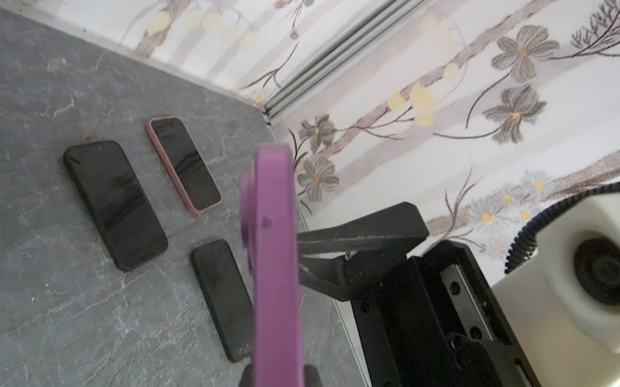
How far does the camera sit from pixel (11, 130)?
Approximately 13.8 inches

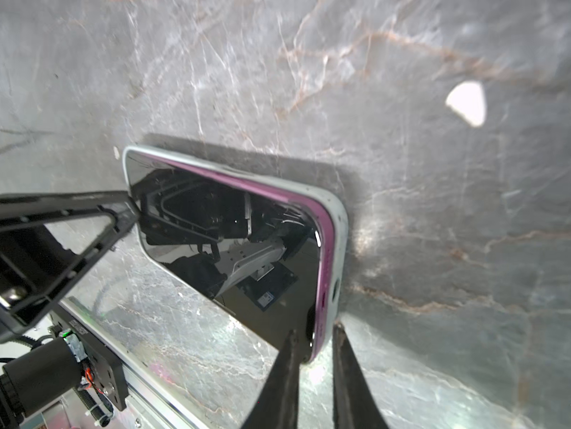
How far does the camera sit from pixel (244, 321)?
Approximately 5.5 inches

